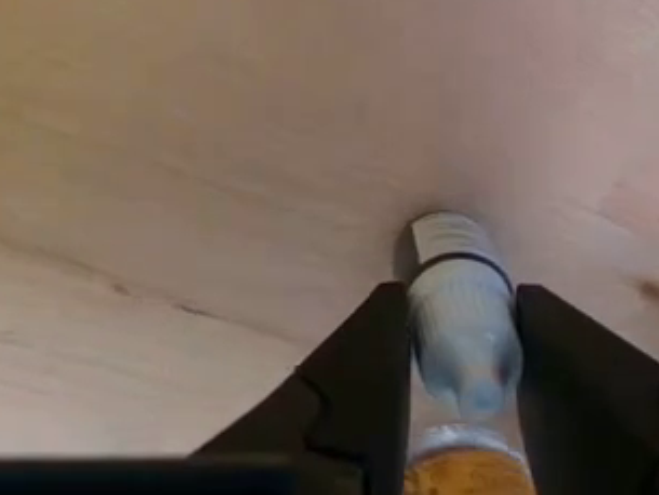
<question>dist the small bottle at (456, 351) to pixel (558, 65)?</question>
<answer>2.5 inches</answer>
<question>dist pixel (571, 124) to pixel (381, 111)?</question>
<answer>1.4 inches</answer>
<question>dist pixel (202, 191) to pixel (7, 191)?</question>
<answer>1.3 inches</answer>
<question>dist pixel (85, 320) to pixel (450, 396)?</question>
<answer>2.9 inches</answer>
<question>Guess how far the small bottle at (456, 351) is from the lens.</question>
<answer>3.6 inches</answer>
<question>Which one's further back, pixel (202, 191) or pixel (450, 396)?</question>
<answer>pixel (202, 191)</answer>
